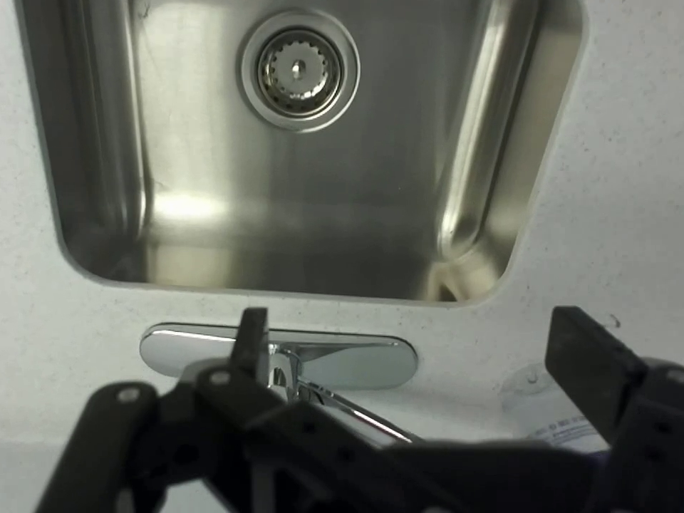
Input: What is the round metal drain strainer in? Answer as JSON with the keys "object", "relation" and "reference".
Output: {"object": "drain strainer", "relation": "in", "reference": "sink"}
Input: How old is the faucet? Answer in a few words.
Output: Can't tell from the photo.
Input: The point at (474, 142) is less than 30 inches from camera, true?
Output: Yep
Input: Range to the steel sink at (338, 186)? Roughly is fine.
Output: Around 23 inches
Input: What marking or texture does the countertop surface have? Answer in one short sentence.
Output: The pale countertop has small, fine speckles.
